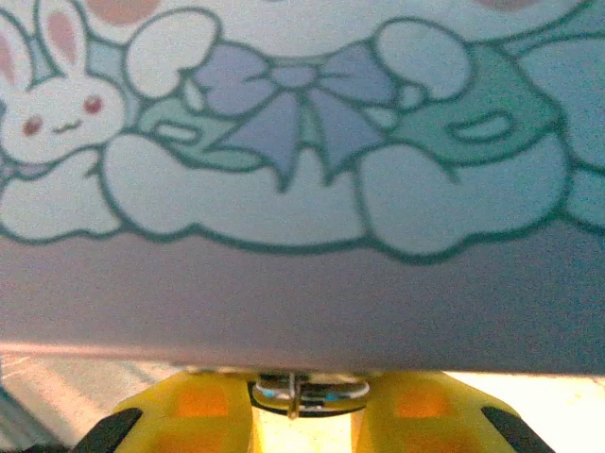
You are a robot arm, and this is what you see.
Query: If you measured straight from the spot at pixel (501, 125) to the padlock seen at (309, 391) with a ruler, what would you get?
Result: 57 mm
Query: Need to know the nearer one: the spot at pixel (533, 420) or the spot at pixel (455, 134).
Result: the spot at pixel (455, 134)
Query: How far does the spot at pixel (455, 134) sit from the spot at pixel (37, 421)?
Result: 549 mm
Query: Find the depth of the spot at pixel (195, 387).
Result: 70 mm
